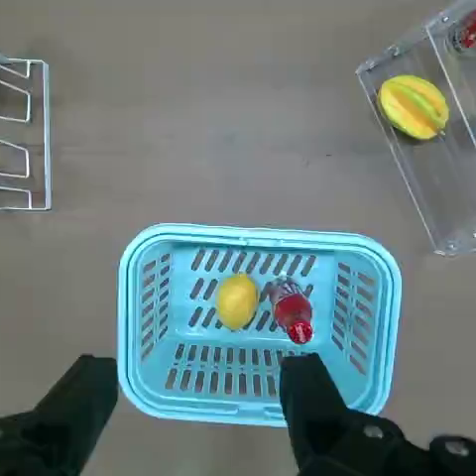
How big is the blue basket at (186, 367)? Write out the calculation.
Actual size ≈ 32.0 cm
Opposite edges: (118, 319), (395, 334)
Size in the image = √((395 − 118)² + (334 − 319)²) = 277 px
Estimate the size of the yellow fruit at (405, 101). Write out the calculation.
Actual size ≈ 10.2 cm
Opposite edges: (380, 89), (447, 122)
Size in the image = √((447 − 380)² + (122 − 89)²) = 75 px
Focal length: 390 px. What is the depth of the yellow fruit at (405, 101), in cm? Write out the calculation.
Depth = focal length × actual size / size in the image = 390 × 10.2 / 75 = 53.0 cm
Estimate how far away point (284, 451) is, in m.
0.654
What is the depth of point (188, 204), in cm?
60.8
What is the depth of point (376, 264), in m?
0.443
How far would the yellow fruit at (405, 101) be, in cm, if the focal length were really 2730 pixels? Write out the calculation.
Depth = focal length × actual size / size in the image = 2730 × 10.2 / 75 = 371.3 cm
